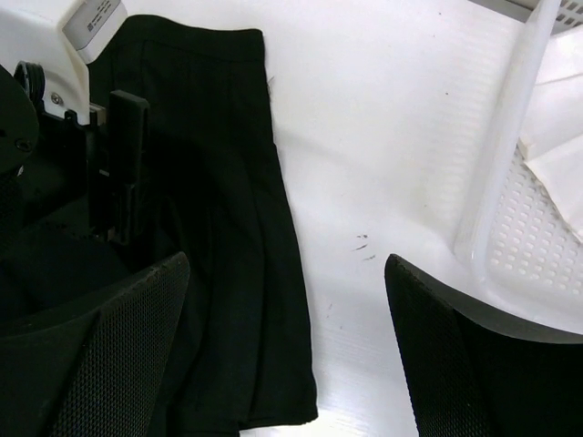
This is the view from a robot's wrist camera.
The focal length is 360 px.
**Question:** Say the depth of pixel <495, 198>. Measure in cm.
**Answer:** Looks like 27.1 cm.

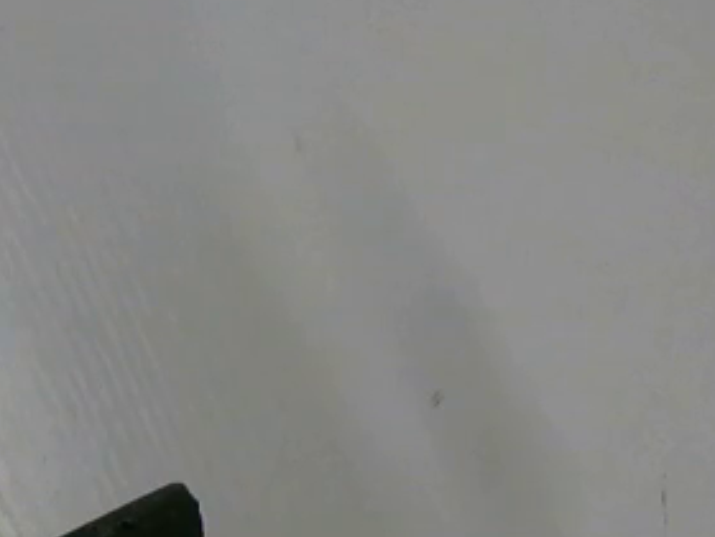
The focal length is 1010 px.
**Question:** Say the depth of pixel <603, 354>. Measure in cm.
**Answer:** Looks like 27.3 cm.

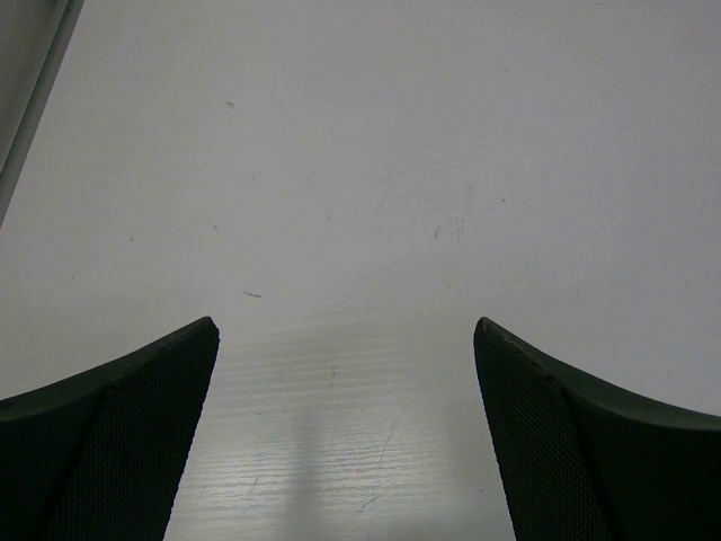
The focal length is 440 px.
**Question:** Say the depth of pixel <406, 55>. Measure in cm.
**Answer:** Looks like 34.3 cm.

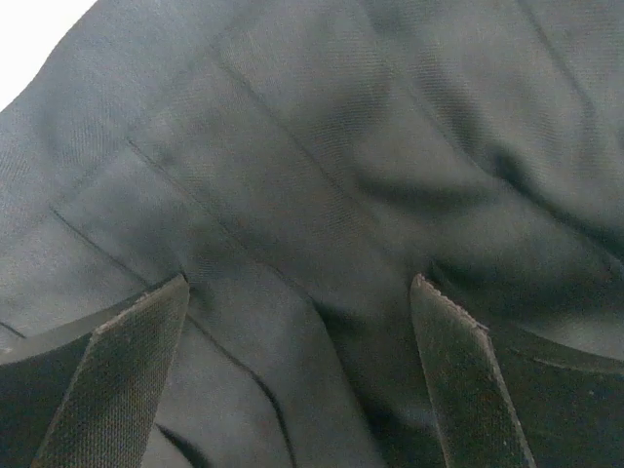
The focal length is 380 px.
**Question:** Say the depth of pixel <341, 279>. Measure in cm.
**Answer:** Looks like 15.5 cm.

